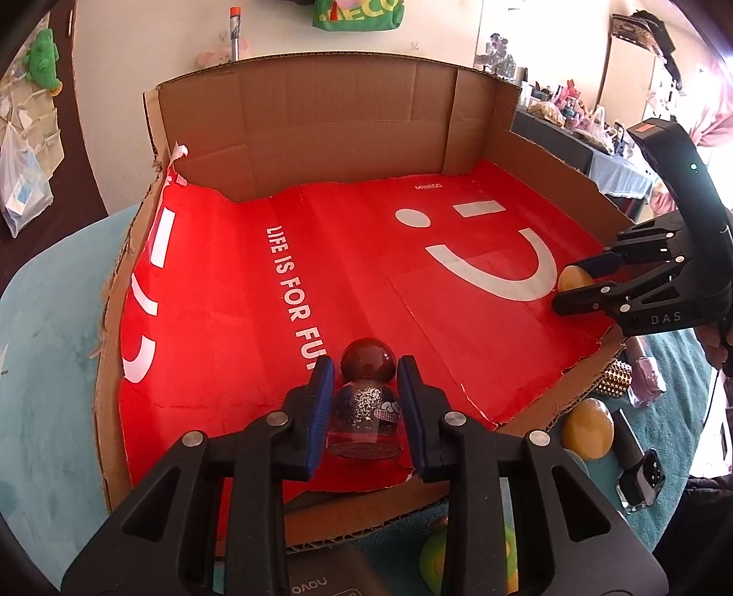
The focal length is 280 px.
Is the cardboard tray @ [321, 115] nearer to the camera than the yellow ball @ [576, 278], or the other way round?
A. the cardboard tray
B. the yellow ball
B
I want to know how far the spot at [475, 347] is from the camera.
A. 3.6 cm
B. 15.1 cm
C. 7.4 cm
B
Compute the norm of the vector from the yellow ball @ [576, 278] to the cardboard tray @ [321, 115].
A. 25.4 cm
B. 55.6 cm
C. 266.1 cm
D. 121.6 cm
A
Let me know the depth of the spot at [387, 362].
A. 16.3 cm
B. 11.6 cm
B
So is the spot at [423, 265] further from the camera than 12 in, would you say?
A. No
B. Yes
A
